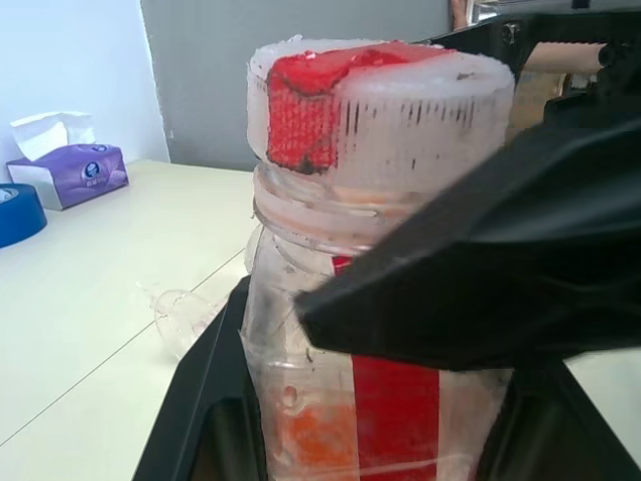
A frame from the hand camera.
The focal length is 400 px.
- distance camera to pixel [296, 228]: 5.9 cm
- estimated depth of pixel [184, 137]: 78.3 cm
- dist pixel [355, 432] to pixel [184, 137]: 80.6 cm
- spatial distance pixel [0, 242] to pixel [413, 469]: 53.6 cm
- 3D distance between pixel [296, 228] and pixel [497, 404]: 4.2 cm
